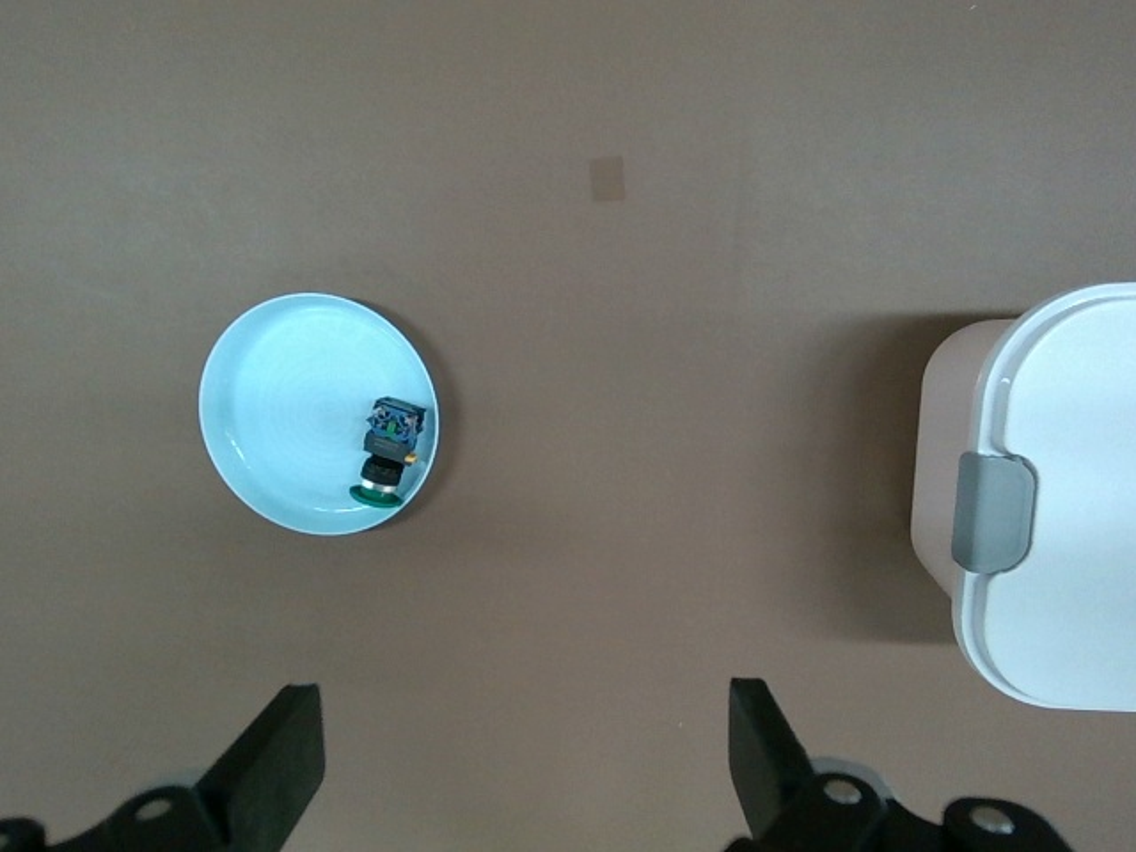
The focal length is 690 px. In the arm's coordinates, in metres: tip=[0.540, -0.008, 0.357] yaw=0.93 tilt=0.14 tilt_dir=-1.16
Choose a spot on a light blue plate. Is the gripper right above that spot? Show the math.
Light blue plate: at (286, 428)
Going straight down, the gripper lands at: (592, 418)
Offset right in the picture ~ -0.238 m
Offset up in the picture ~ -0.007 m
Picture right, in the arm's axes = (cos(yaw), sin(yaw)) = (cos(0.93), sin(0.93)) = (0.598, 0.802)
Picture up, in the arm's axes = (-sin(yaw), cos(yaw)) = (-0.802, 0.598)
Move = offset right * picture right + offset up * picture up = -0.238 * (0.598, 0.802) + (-0.007) * (-0.802, 0.598) = (-0.137, -0.195) m
New position = tip + move = (0.540, -0.008) + (-0.137, -0.195) = (0.403, -0.203) m
Distance to move = sqrt((-0.137)**2 + (-0.195)**2) = 0.238 m
Lined up (within 0.02 m)? 0.238 >= 0.02, so no
